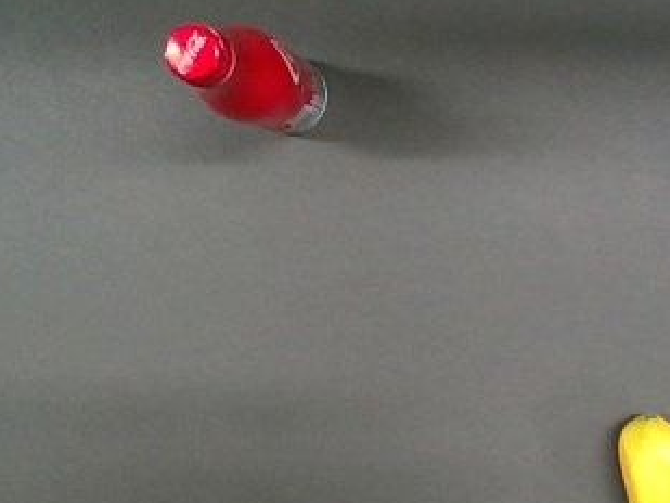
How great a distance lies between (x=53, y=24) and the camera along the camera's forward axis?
2.086 ft

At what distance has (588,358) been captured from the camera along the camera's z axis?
0.595 metres

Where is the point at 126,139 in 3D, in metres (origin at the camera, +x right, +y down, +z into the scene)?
(-0.144, -0.079, 0.634)

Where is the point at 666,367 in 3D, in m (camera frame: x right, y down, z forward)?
(0.235, 0.083, 0.587)

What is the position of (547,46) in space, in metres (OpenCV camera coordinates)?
(0.146, -0.142, 0.582)

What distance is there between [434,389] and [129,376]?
220 millimetres

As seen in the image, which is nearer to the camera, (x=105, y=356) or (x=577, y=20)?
(x=577, y=20)

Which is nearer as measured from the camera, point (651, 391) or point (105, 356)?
point (651, 391)

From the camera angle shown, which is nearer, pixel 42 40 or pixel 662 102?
pixel 662 102

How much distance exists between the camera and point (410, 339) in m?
0.614

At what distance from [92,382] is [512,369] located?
30.2cm

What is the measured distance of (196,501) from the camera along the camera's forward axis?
0.651 m

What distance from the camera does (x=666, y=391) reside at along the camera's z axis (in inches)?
23.16

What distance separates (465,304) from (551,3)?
0.219m

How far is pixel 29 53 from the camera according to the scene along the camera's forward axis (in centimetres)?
64.0

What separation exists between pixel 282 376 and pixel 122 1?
0.935 feet

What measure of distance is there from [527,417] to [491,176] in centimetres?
17.5

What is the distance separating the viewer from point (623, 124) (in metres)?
0.578

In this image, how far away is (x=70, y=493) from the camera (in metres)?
0.665

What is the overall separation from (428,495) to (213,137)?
0.299 metres

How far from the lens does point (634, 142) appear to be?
0.578m
